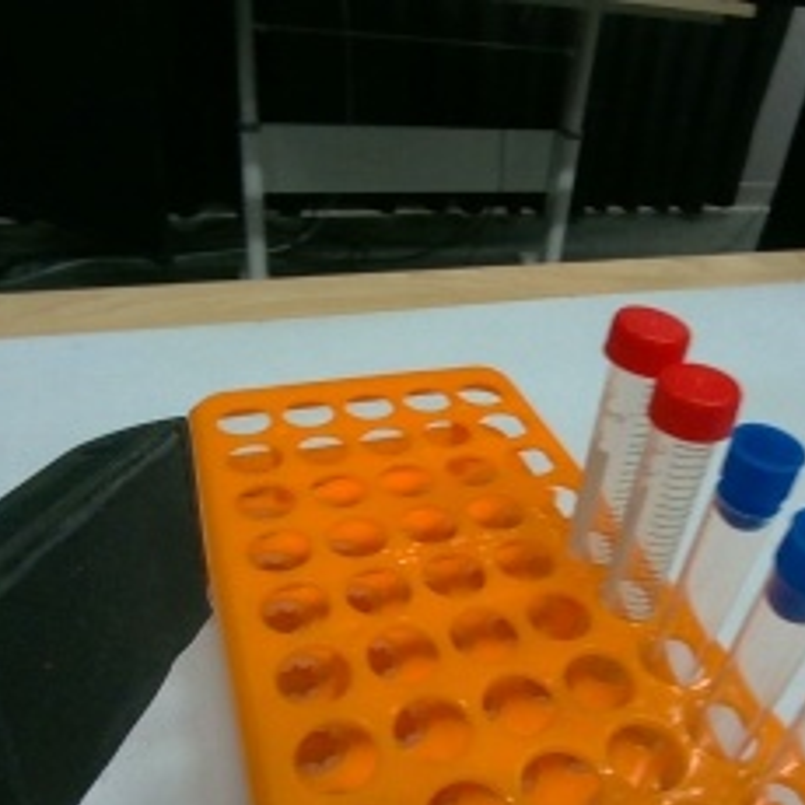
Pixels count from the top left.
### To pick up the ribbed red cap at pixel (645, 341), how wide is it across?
approximately 1.9 cm

